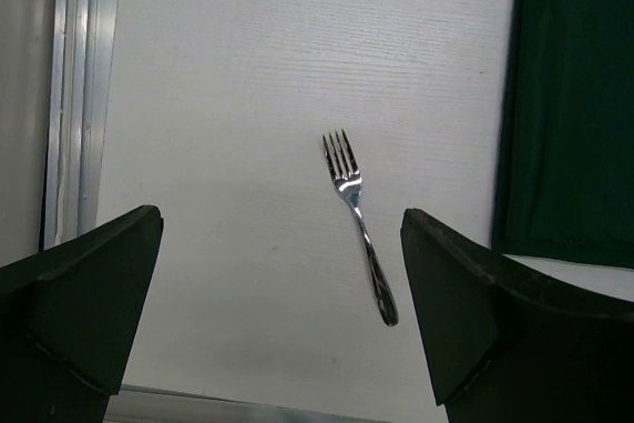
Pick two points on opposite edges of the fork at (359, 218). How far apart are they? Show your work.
Actual size ≈ 16.4 cm
Edges: (331, 134), (395, 324)
Apparent size = √((395 − 331)² + (324 − 134)²) = 200 px
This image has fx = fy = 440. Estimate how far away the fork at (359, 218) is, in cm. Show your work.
Depth = focal length × actual size / apparent size = 440 × 16.4 / 200 = 36.1 cm
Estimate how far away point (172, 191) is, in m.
0.364
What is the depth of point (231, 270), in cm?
36.3
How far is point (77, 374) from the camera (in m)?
0.096
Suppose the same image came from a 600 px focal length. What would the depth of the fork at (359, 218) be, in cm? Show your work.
Depth = focal length × actual size / apparent size = 600 × 16.4 / 200 = 49.2 cm
